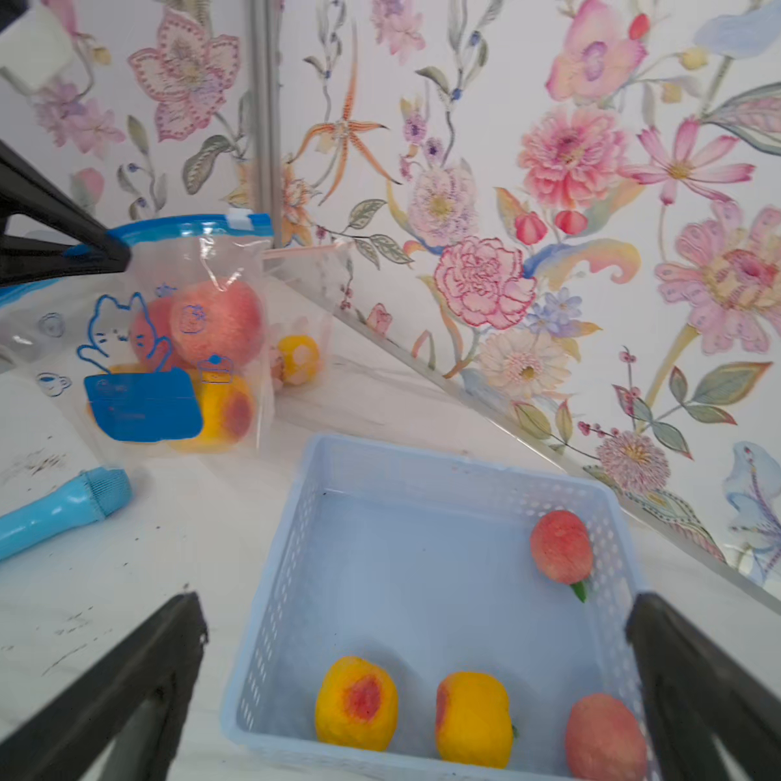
Is the yellow fruit at (355, 711) to the gripper's left or to its right? Pretty sure it's left.
Estimate the distance from the fingertips to the blue basket at (402, 578). Measure in centimeters. Close to 38.6 centimeters.
how far till the fingertips are even with the yellow fruit at (355, 711)
Measure in centimeters. About 12.0 centimeters, forward only.
What's the image-vertical offset of the yellow fruit at (355, 711) from the gripper's line in the wrist camera in centimeters? Should be 26.0 centimeters down.
